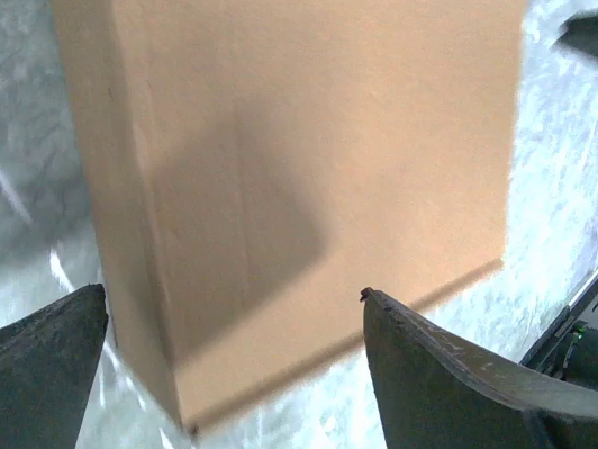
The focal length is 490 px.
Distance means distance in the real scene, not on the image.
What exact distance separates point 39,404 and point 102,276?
85mm

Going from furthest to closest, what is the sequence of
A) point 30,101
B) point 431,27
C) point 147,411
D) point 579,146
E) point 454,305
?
1. point 579,146
2. point 454,305
3. point 147,411
4. point 431,27
5. point 30,101

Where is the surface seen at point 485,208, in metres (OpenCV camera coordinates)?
(0.084, -0.007, 0.230)

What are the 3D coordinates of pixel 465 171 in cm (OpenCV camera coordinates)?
(6.9, -2.2, 21.1)

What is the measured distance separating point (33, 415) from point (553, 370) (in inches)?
20.00

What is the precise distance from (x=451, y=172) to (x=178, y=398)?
0.14m

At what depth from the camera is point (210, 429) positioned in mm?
150

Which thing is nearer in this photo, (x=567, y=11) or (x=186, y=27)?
(x=186, y=27)

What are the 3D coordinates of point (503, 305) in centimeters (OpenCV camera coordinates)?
(16.6, 6.7, 41.2)

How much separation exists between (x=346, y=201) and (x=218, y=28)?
0.07m

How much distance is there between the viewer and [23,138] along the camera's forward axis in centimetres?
15.0

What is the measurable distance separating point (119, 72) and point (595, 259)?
553 millimetres

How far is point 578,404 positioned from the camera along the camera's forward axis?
0.07m

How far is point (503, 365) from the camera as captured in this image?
0.301 feet

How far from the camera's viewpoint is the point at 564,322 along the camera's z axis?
51.0cm

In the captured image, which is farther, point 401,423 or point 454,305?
point 454,305

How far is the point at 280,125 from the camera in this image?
14.1 cm

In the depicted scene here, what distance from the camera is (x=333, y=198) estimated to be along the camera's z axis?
0.16 m

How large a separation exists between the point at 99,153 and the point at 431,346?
0.11 metres

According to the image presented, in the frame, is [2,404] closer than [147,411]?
Yes

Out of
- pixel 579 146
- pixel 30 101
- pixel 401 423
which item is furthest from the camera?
pixel 579 146

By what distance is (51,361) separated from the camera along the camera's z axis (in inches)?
4.09

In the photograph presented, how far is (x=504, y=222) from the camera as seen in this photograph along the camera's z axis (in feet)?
0.80
